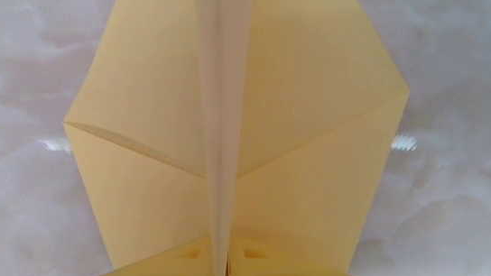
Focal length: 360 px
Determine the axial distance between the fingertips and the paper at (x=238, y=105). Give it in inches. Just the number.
1.2
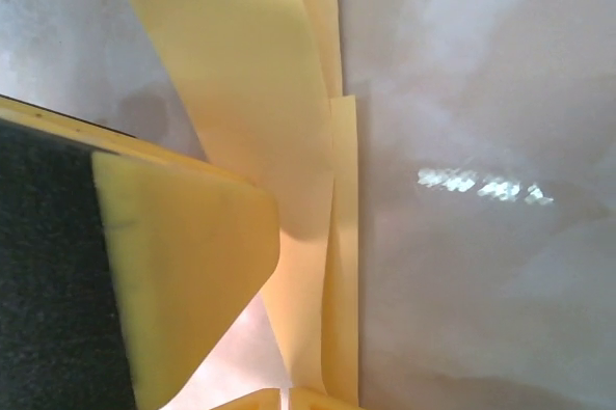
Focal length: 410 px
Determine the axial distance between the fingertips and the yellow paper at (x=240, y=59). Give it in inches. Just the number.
1.3
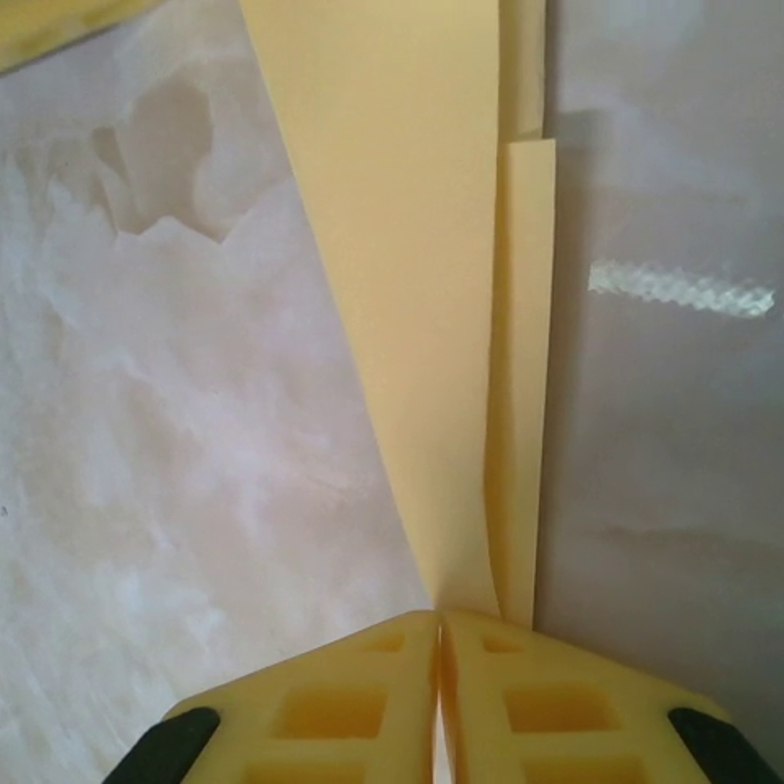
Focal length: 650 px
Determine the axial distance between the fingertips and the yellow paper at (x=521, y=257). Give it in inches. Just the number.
0.3
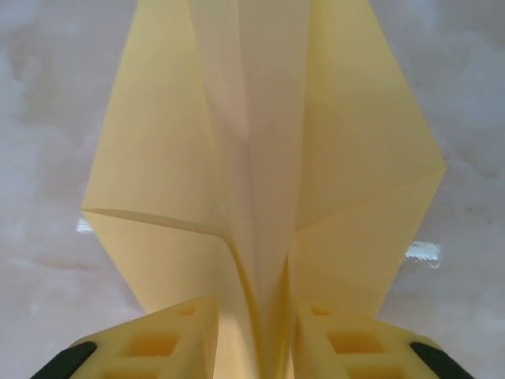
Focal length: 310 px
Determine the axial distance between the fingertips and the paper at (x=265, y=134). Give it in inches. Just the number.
1.9
